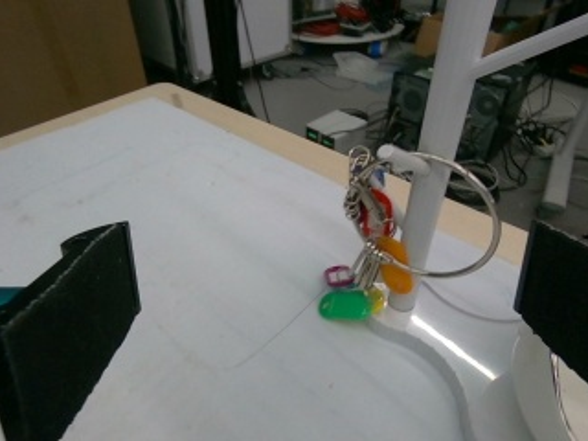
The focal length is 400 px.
Query: I'd like to know how much farther the point at column 342, row 168 is than the white stand at column 445, row 111 from where the camera is. Answer in inches. Leave out the unit.
Result: 11.4
Query: Any idea how far the point at column 160, row 65 is from the point at column 256, row 166? Answer in inches. Leave out the unit.
Result: 80.9
Query: Of the two, the point at column 256, row 166 and the point at column 574, row 61, which one is farther back?
Result: point at column 574, row 61
Query: i need the depth for the point at column 418, row 248
Answer in inches. Leave out the unit.
Result: 10.2
